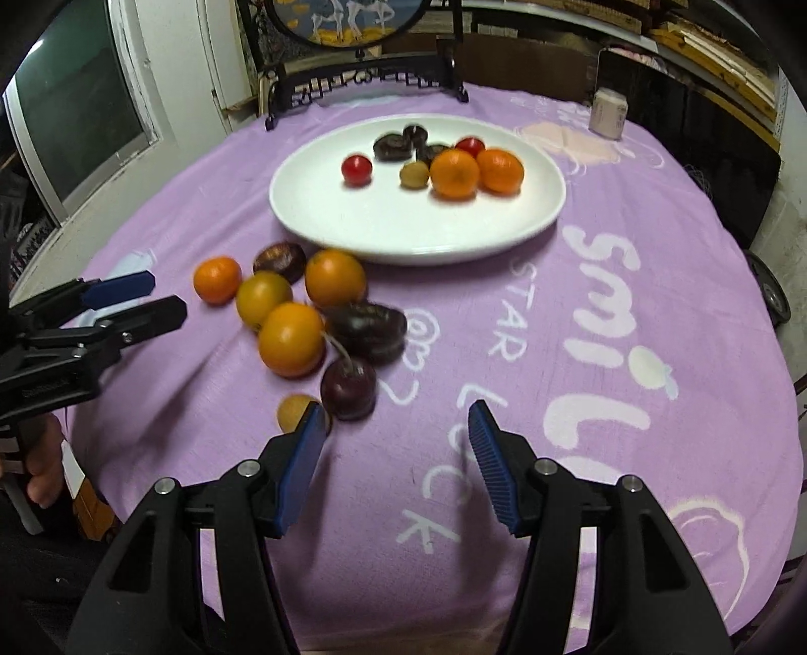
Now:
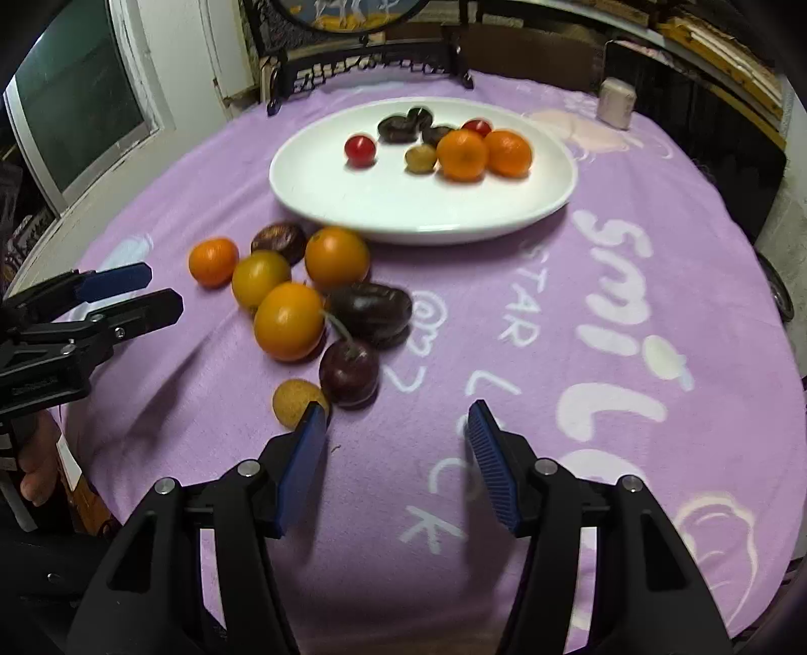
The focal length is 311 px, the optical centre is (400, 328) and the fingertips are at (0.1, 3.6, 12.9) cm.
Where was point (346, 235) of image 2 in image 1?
[344, 256]
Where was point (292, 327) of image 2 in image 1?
[294, 345]
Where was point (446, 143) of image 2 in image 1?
[439, 163]
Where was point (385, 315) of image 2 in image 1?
[381, 334]
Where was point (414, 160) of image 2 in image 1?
[409, 180]
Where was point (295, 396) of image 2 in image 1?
[298, 408]
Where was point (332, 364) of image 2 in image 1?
[332, 379]
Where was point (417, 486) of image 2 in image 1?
[412, 492]
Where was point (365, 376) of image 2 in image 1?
[362, 390]
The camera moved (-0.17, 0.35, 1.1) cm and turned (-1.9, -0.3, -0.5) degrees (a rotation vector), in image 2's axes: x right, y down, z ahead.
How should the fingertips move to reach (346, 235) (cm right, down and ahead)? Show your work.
In image 1: (344, 256)
Lens distortion: too large to triangulate
Estimated depth ~ 16.0 cm
Right of the camera ~ -2.9 cm
Down from the camera ~ -5.0 cm
Offset = (right, down, depth) - fingertips = (-2.9, -5.0, 16.0) - (0.1, 3.6, 12.9) = (-3.0, -8.6, 3.1) cm
Between the fingers? no
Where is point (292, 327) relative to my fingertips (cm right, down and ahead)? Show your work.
In image 1: (294, 345)
Lens distortion: small
Corrected for the turn = (294, 345) rotated by (1.9, 0.3, 0.5) degrees = (296, 334)
Parallax in y = 334 - 327 = 7 px, too small to triangulate
Estimated depth ~ 14.1 cm
Right of the camera ~ -5.1 cm
Down from the camera ~ -0.1 cm
Offset = (right, down, depth) - fingertips = (-5.1, -0.1, 14.1) - (0.1, 3.6, 12.9) = (-5.2, -3.7, 1.2) cm
Between the fingers? no
